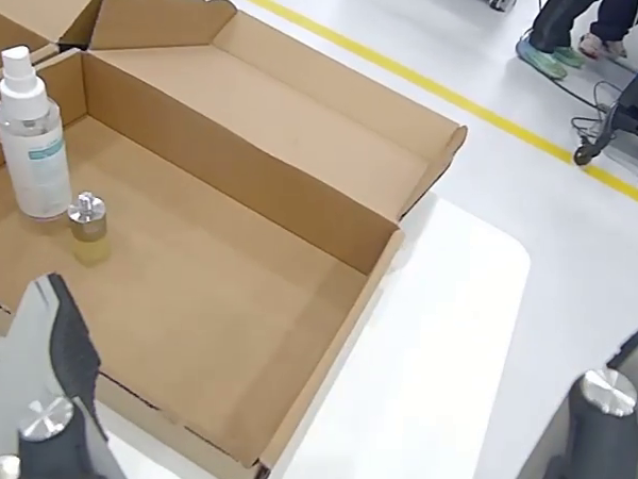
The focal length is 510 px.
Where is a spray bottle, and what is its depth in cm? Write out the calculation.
Pixel: (29, 134)
Endpoints: (0, 141), (62, 126)
Apparent size = √((62 − 0)² + (141 − 126)²) = 64 px
Real size ≈ 4.1 cm
Depth = focal length × real size ÷ apparent size = 510 × 4.1 ÷ 64 = 32.7 cm
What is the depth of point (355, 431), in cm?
36.0
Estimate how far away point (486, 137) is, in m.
1.753
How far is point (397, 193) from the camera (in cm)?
47.8
